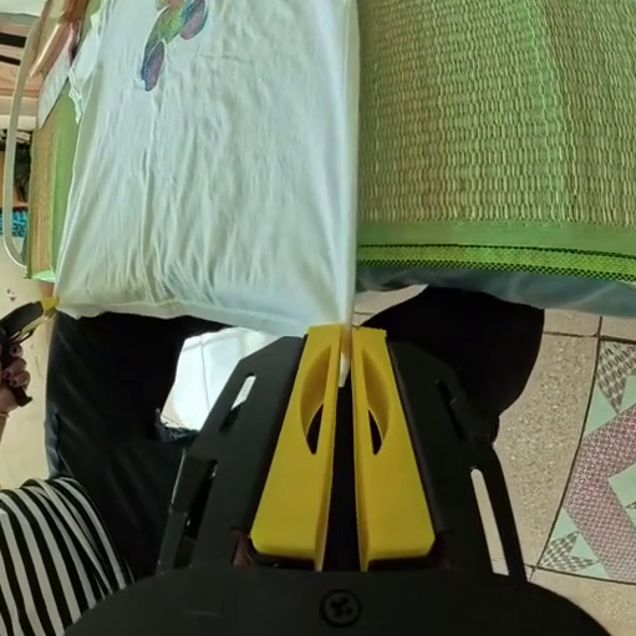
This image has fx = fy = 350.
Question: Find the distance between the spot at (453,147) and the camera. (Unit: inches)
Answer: 6.5 in.

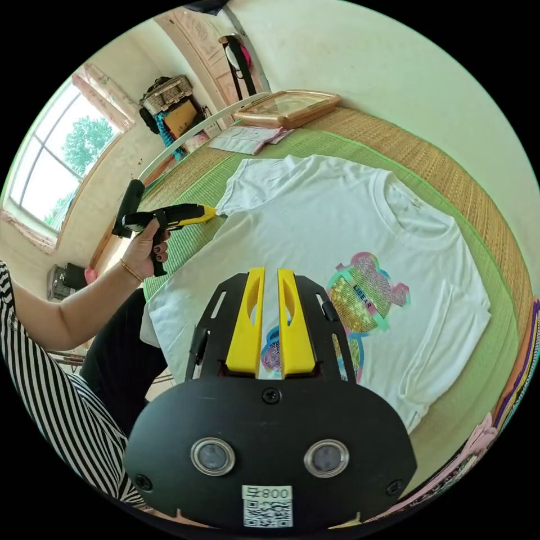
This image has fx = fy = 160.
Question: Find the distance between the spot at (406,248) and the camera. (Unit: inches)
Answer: 8.5 in.

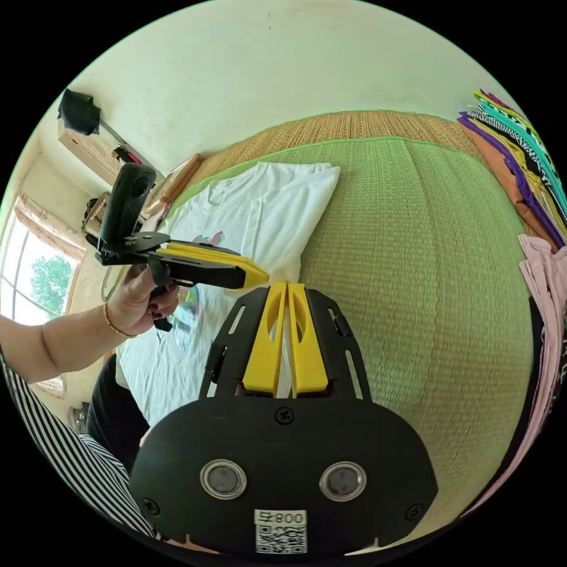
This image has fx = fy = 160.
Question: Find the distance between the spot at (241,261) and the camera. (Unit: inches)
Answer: 6.2 in.

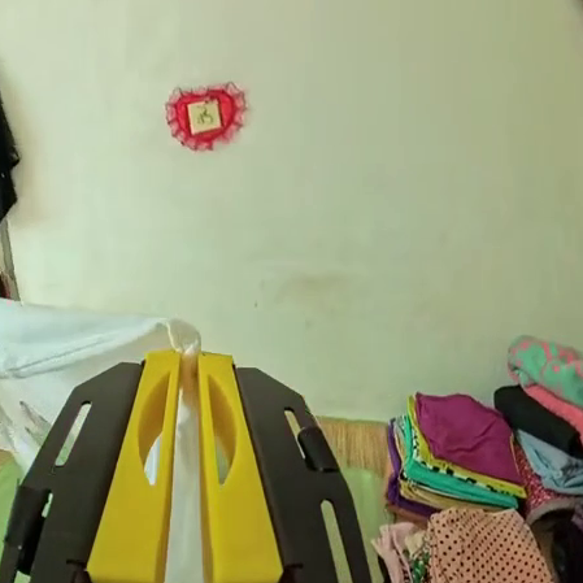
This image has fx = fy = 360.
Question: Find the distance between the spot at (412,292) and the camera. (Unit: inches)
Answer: 51.6 in.

